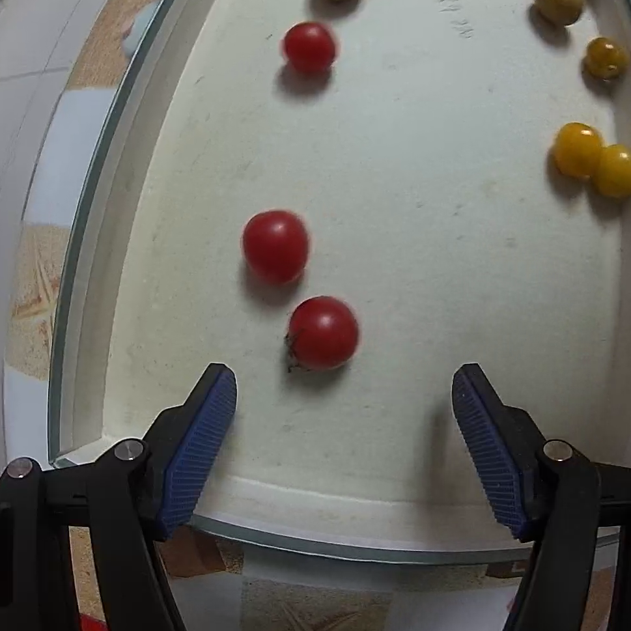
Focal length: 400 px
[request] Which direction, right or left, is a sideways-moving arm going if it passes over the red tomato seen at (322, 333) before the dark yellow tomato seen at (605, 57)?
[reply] right
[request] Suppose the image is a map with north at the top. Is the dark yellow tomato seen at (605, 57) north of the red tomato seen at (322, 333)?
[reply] yes
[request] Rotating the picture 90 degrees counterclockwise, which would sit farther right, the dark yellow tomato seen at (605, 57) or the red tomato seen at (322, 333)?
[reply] the red tomato
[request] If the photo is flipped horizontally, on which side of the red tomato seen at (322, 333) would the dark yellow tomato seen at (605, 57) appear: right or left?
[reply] left
